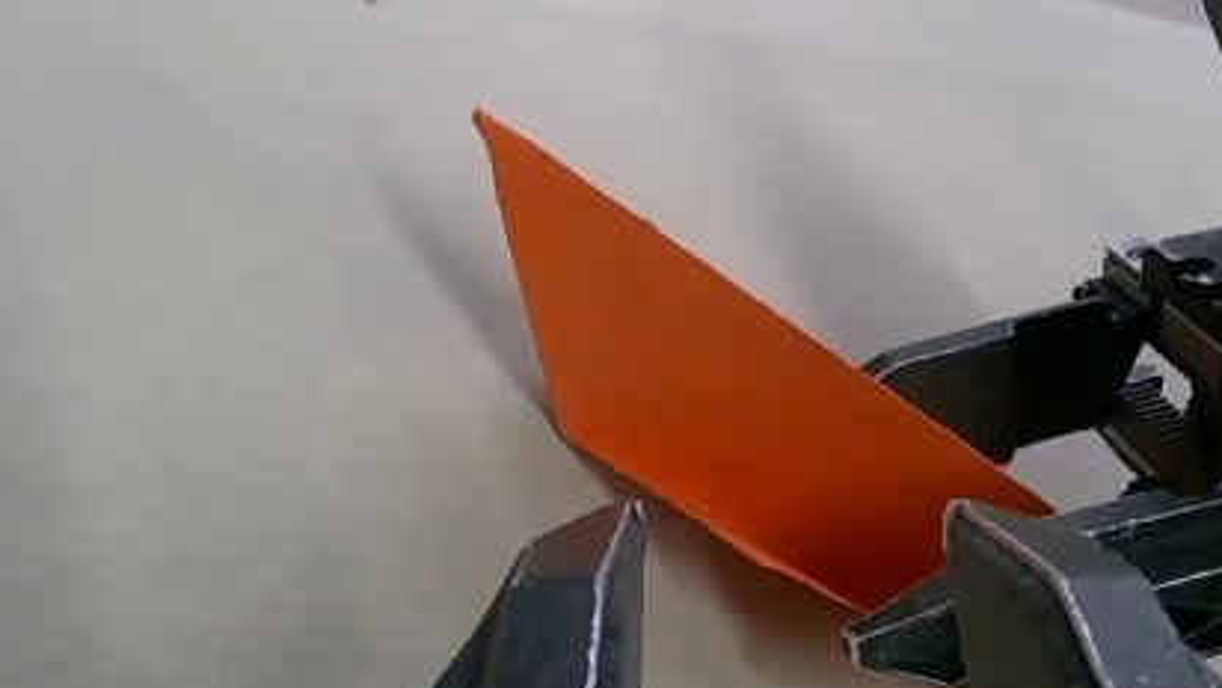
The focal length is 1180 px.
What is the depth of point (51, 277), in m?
0.163
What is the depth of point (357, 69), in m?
0.223
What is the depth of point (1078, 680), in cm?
7.1
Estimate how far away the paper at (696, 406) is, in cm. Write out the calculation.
Physical size ≈ 3.7 cm
Edges: (643, 484), (767, 306)
Apparent size = sqrt((767 - 643)^2 + (484 - 306)^2) = 217 px
Depth = focal length * physical size / apparent size = 1180 * 3.7 / 217 = 20.1 cm
